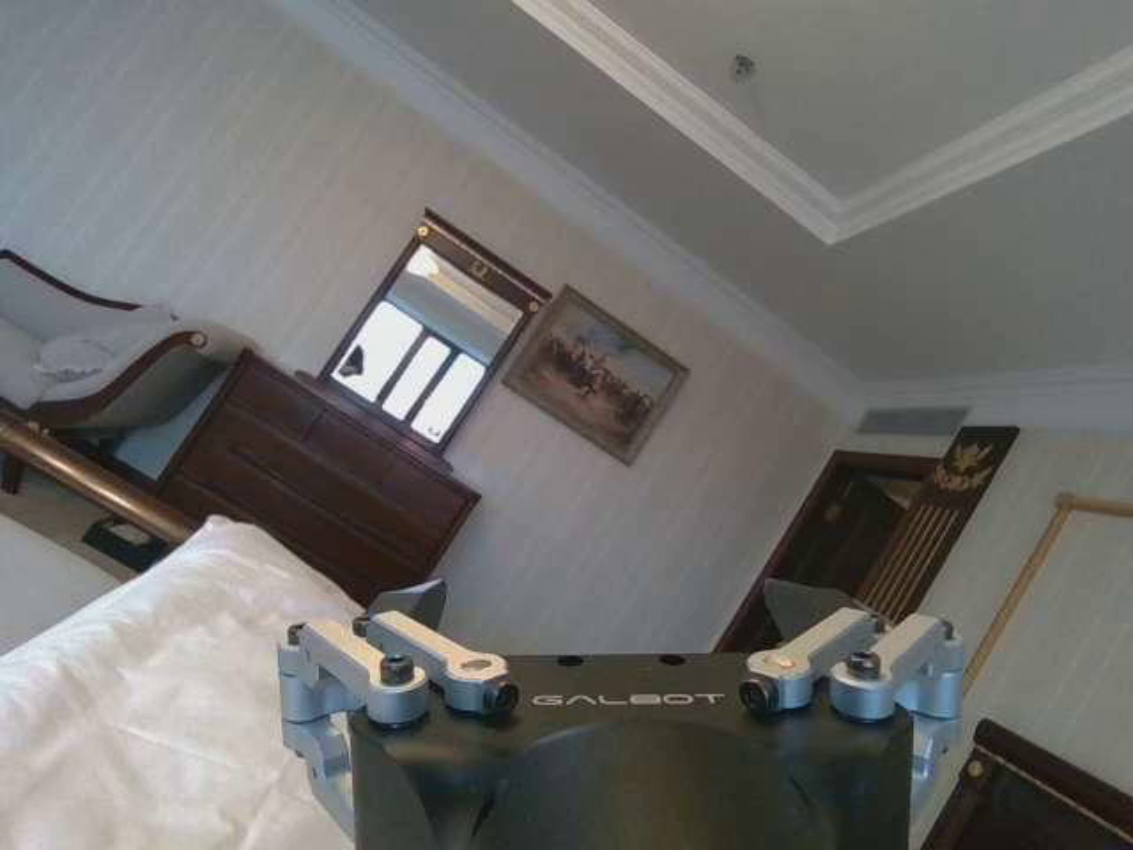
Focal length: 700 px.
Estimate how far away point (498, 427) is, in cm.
349.1
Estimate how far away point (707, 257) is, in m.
3.515
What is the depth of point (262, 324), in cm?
326.2
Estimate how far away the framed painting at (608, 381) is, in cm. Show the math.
True size ≈ 77.7 cm
Edge pixels: (534, 334), (661, 416)
Size in pixels = √((661 − 534)² + (416 − 334)²) = 151 px
Depth = focal length × true size ÷ size in pixels = 700 × 77.7 ÷ 151 = 360.2 cm
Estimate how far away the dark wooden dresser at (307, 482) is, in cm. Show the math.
True size ≈ 111.7 cm
Edge pixels: (202, 419), (437, 560)
Size in pixels = √((437 − 202)² + (560 − 419)²) = 274 px
Depth = focal length × true size ÷ size in pixels = 700 × 111.7 ÷ 274 = 285.4 cm
